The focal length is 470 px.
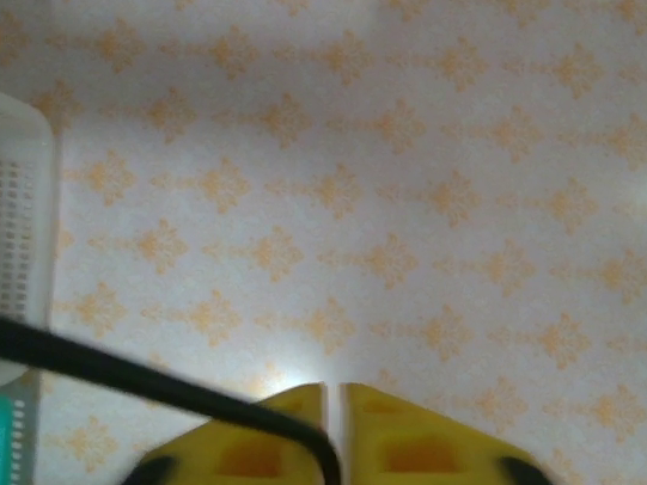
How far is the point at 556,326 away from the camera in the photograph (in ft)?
1.586

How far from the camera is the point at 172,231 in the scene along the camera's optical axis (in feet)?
1.647

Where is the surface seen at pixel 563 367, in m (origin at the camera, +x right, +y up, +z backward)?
(0.252, -0.131, -0.483)

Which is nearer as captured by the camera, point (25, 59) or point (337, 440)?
point (337, 440)

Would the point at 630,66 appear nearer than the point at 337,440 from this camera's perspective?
No

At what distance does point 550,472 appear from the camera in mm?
484

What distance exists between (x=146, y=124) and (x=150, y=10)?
125 millimetres

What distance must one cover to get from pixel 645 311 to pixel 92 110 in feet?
2.048

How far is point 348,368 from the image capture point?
494 mm

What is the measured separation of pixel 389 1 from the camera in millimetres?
488

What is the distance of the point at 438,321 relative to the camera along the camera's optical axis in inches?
19.26

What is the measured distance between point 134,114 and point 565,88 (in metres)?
0.460

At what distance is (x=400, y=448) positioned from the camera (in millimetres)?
73

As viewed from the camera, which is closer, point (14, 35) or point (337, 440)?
point (337, 440)

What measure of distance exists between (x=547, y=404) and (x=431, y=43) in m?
0.400

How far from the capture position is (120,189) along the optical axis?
50.4cm

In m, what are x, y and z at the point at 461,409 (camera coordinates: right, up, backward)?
(0.144, -0.174, -0.489)
